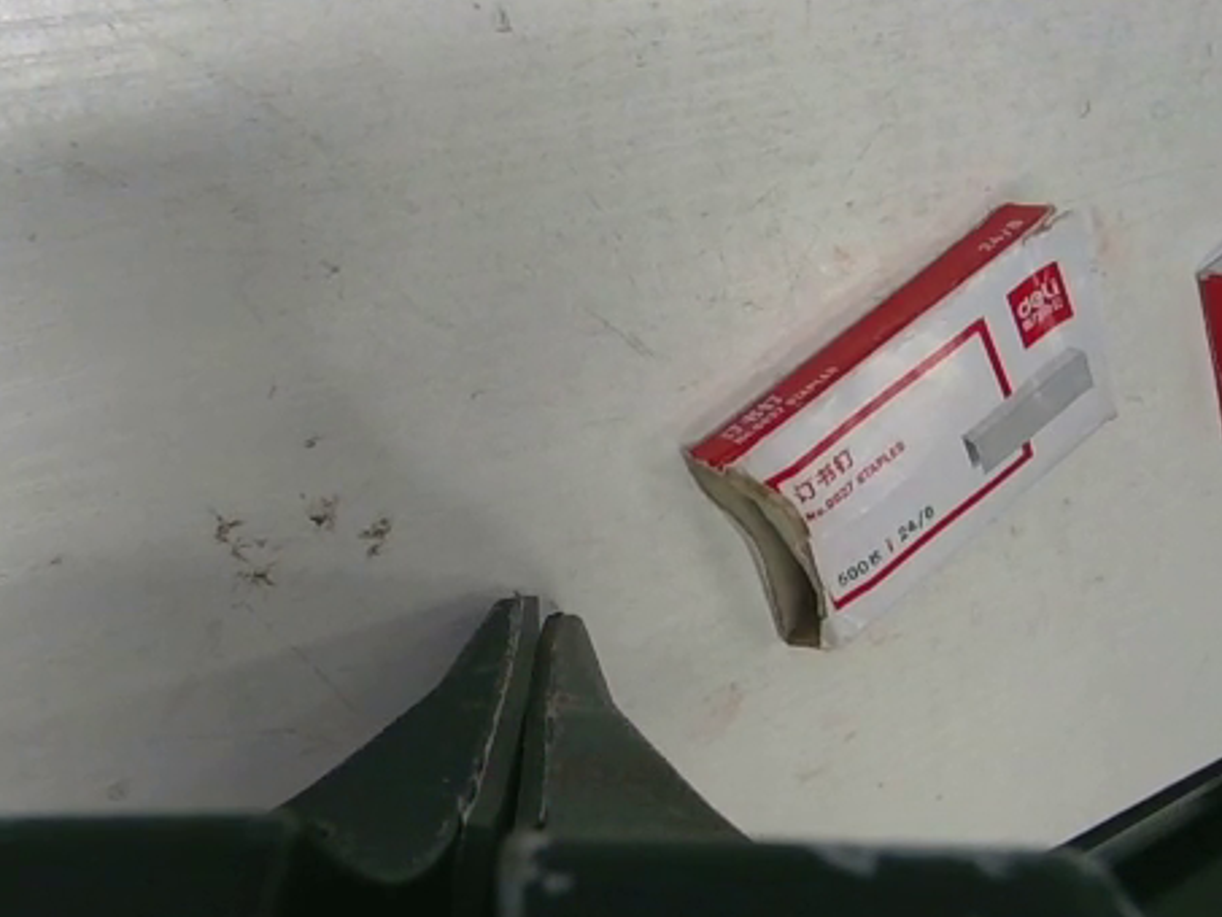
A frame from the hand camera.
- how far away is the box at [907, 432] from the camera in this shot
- 16 cm
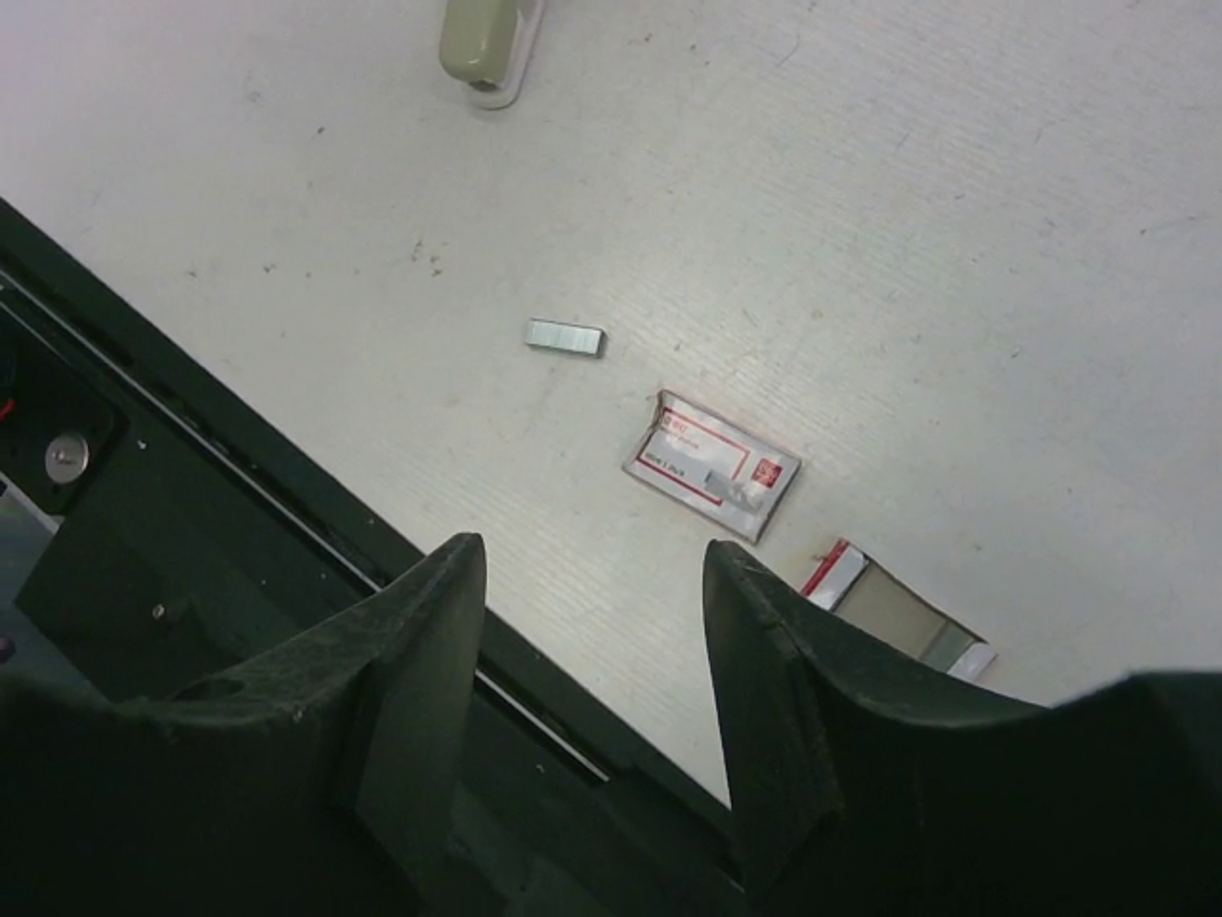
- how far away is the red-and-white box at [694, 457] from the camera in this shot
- 32 cm
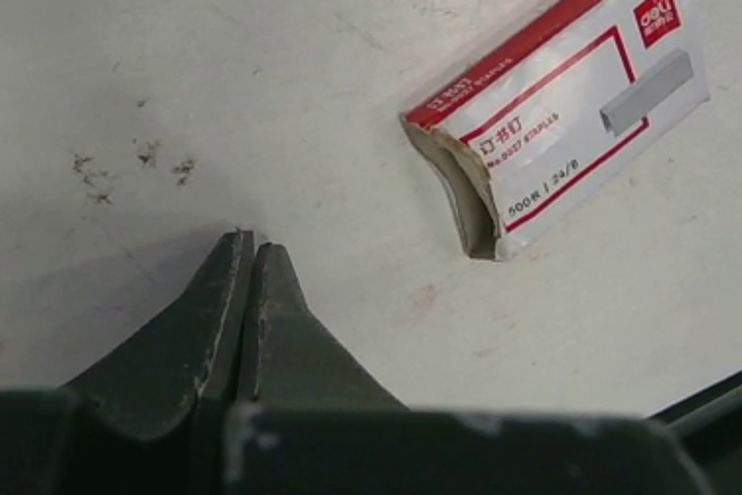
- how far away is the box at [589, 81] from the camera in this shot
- 16 cm
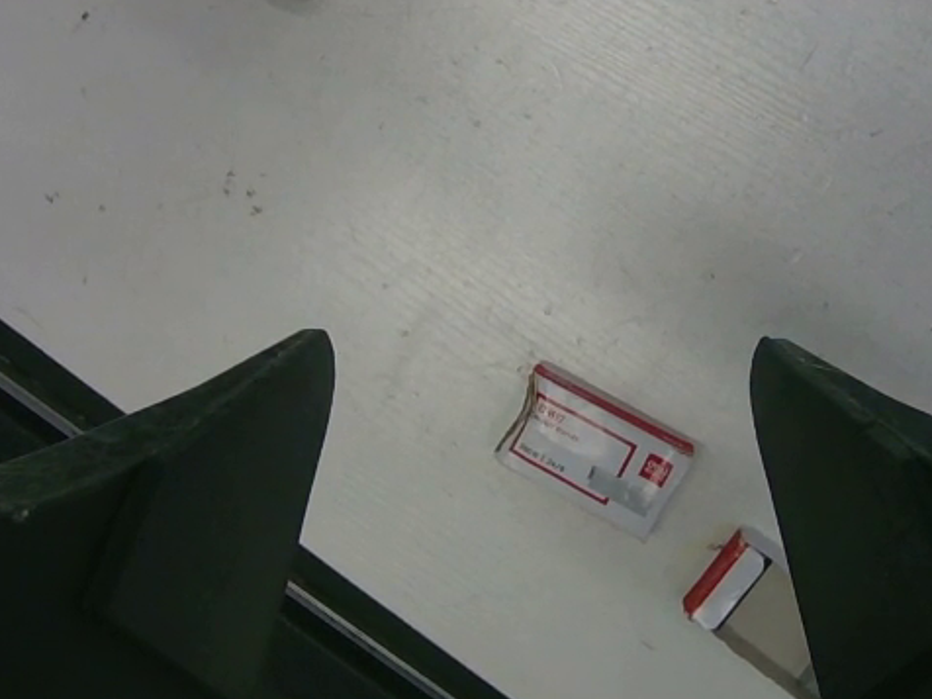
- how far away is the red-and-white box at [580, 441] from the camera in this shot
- 29 cm
